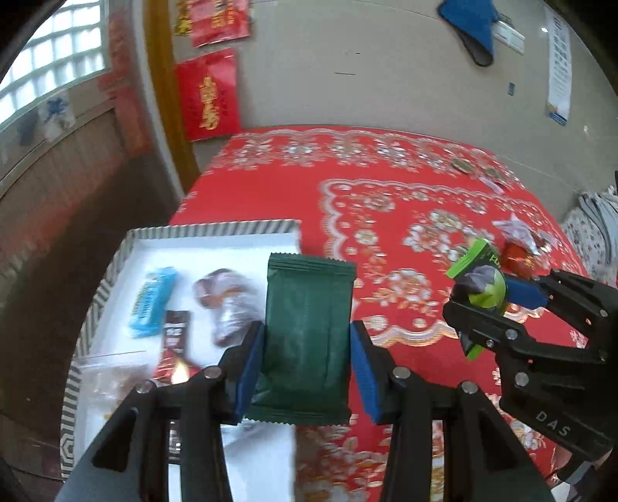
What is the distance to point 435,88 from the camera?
45.6 cm

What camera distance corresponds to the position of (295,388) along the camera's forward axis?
104 mm

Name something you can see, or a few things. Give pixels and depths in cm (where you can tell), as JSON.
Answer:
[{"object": "dark bar", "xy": [174, 336], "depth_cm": 19.1}, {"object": "clear-wrapped brown snack", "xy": [228, 305]}, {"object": "striped box", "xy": [201, 232], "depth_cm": 25.2}, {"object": "blue packet", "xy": [153, 301], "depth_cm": 19.7}, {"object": "dark green snack packet", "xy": [307, 332], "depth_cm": 11.7}]

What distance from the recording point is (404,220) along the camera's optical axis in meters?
0.305

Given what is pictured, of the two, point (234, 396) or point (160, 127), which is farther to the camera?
point (160, 127)

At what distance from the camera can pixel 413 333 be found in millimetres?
202

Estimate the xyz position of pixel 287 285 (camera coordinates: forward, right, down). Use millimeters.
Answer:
(130, -10, 11)

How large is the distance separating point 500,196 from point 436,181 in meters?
0.178

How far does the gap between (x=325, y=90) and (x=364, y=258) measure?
0.518 meters

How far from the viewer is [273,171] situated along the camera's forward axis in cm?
39.3

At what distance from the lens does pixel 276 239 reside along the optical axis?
0.261 m

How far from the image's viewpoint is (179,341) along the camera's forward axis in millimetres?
188

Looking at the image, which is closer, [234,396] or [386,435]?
[234,396]

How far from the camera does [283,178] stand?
0.377 m

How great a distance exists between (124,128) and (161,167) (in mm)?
194

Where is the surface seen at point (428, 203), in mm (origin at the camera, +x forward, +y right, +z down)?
(336, 199, -100)

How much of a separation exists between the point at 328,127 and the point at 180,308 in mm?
573

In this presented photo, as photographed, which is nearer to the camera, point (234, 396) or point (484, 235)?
point (234, 396)
